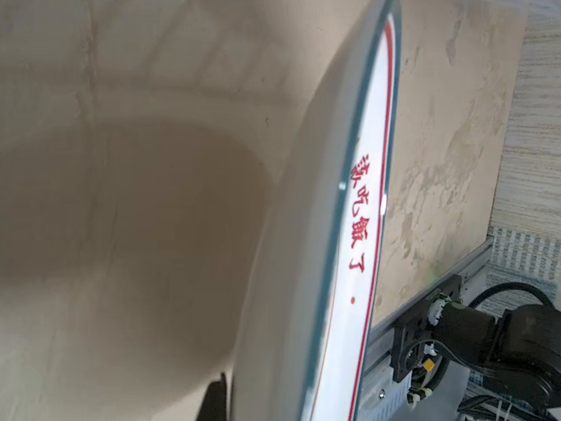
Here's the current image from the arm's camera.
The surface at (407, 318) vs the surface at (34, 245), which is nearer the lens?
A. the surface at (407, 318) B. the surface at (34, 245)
B

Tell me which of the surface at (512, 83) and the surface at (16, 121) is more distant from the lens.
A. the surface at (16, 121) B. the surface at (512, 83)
B

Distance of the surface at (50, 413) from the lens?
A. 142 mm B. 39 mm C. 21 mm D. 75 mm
A

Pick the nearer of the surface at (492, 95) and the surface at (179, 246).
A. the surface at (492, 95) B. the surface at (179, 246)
B

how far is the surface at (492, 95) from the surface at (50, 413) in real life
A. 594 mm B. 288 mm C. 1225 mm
A

